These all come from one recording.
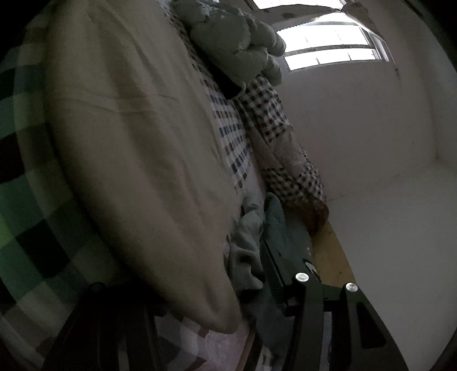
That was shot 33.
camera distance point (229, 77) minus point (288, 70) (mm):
-503
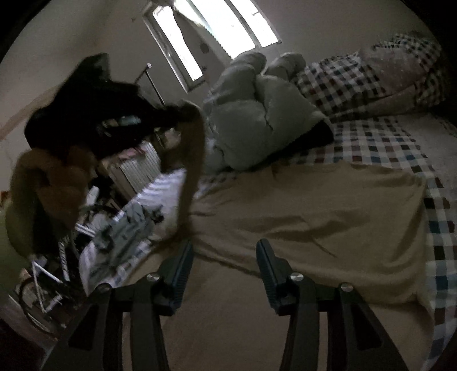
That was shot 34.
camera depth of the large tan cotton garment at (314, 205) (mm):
282
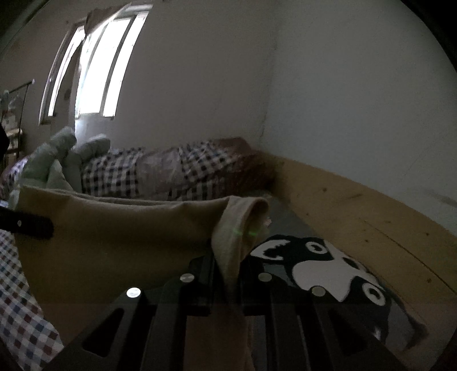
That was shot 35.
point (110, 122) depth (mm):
1034
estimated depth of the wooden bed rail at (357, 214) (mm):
428
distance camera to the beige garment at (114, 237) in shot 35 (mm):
125
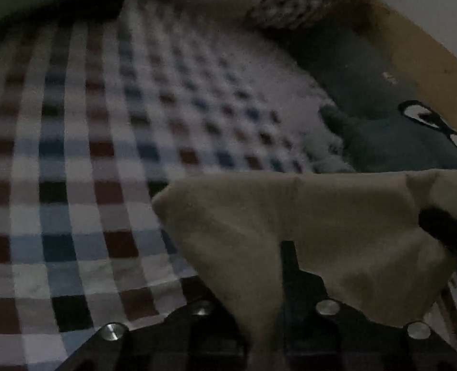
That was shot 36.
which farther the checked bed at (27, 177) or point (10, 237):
checked bed at (27, 177)
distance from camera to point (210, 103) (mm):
418
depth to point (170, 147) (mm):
316
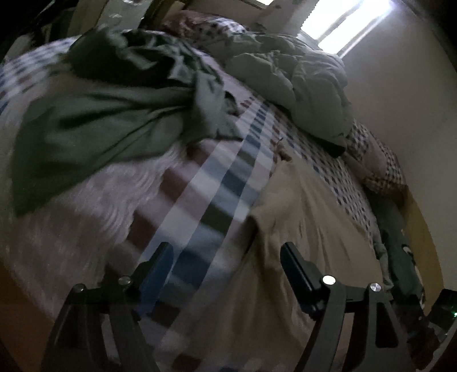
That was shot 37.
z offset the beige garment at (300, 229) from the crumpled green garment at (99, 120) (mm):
67
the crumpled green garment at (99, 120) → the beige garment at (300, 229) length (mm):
229
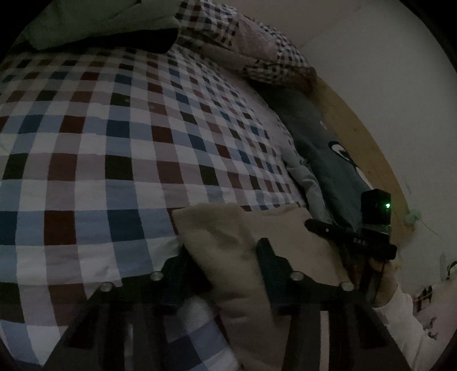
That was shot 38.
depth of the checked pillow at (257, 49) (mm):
517
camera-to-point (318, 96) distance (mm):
881
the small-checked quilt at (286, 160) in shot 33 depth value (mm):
873
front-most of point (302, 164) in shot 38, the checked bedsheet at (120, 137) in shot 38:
checked bedsheet at (120, 137) in shot 38
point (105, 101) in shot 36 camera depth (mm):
305
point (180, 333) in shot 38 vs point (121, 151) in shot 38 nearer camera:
point (180, 333) in shot 38
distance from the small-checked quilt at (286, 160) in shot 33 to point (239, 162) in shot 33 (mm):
498
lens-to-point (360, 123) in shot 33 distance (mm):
1081
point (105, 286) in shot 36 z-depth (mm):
187
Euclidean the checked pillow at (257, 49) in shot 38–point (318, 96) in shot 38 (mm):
596
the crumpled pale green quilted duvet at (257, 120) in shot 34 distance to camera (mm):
398
